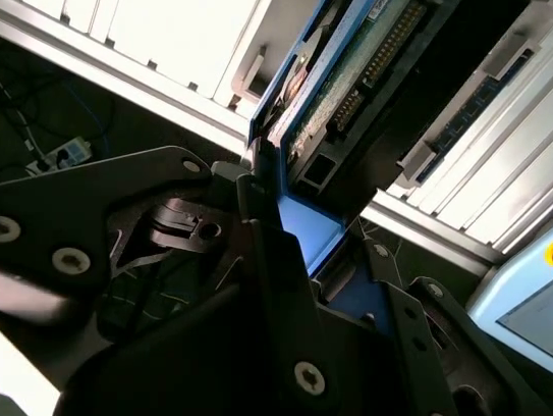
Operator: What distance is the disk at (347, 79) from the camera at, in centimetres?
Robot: ~12.8 centimeters.
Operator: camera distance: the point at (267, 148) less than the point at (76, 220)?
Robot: No.
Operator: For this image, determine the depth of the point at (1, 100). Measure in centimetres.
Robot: ~120.0 centimeters.
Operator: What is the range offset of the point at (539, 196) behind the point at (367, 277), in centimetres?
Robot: ~30.8 centimeters.
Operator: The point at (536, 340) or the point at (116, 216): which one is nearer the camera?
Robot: The point at (116, 216).
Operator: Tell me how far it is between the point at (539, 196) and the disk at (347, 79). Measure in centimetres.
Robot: ~38.9 centimeters.
